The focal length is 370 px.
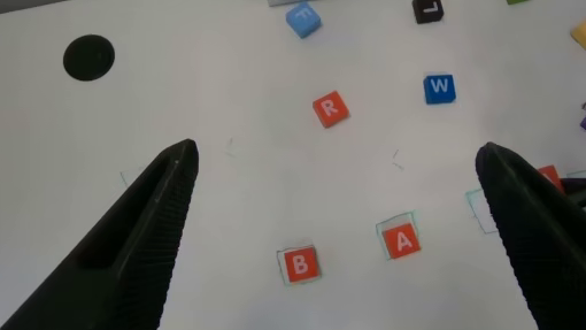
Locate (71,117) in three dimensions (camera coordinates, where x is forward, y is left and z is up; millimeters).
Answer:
(424, 248, 53)

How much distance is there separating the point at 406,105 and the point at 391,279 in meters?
0.196

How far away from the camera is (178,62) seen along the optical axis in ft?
1.434

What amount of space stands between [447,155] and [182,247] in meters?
0.307

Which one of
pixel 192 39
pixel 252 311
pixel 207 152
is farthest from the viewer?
pixel 192 39

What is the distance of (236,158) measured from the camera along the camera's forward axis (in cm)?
41.3

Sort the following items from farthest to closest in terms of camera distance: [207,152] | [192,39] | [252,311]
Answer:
1. [192,39]
2. [207,152]
3. [252,311]

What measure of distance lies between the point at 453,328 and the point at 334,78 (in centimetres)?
29.8

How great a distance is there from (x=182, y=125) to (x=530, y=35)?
433 millimetres

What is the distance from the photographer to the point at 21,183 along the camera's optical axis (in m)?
0.409

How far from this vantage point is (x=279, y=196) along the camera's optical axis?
404mm

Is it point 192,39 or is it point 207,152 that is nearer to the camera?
point 207,152

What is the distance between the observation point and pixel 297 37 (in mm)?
443

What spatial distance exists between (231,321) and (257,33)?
12.69 inches

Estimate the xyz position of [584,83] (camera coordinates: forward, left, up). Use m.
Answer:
(0.432, -0.352, 0.099)

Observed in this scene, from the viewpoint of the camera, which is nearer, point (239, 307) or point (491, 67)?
point (239, 307)

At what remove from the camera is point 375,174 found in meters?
0.409

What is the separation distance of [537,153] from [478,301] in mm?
181

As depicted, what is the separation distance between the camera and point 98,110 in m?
0.426

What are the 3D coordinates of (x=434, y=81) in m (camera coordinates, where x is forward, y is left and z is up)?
(0.415, -0.161, 0.095)

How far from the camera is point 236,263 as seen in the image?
0.389 meters

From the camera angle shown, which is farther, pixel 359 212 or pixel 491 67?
pixel 491 67

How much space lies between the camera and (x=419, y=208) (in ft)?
1.313
